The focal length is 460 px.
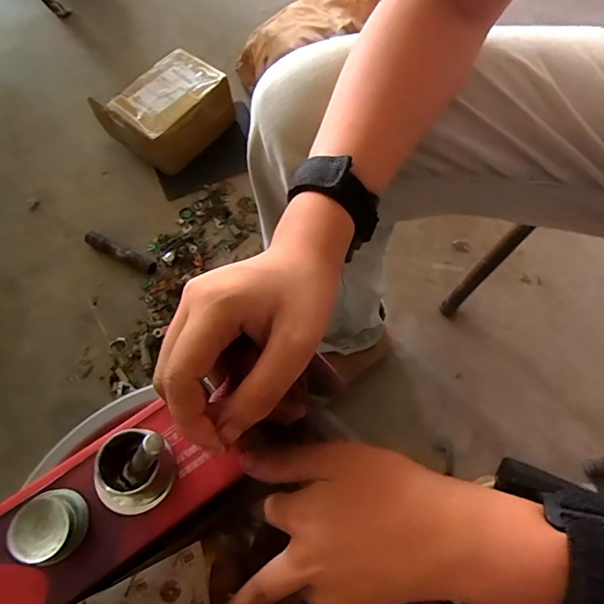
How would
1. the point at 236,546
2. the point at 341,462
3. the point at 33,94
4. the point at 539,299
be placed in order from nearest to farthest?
the point at 341,462
the point at 236,546
the point at 539,299
the point at 33,94

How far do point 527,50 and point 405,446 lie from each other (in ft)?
1.754

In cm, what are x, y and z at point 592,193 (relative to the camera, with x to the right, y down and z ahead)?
(23.6, -8.9, 37.0)

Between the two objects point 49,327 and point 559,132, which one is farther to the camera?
point 49,327

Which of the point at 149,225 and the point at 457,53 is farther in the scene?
the point at 149,225

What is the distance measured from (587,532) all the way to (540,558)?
0.024m

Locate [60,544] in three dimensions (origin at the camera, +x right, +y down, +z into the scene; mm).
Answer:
(-131, 132, 247)

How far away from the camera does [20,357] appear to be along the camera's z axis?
2.663ft

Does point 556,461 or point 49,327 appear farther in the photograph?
point 49,327

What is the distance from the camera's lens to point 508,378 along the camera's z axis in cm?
73.3

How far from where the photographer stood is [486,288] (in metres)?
0.784

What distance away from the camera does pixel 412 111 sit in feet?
0.989

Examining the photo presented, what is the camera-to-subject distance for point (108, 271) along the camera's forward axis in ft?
2.718

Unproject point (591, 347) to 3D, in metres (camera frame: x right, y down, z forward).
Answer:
(0.479, 0.076, 0.753)

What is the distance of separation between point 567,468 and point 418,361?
0.259 m

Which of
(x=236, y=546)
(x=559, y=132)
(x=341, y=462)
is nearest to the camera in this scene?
(x=341, y=462)

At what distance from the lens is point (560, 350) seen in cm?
75.4

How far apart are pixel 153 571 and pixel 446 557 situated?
0.158 metres

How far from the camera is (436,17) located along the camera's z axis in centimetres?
29.0

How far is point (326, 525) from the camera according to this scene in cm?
23.5

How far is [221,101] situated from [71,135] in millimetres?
361

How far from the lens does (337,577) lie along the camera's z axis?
233 millimetres

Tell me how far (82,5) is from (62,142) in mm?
406
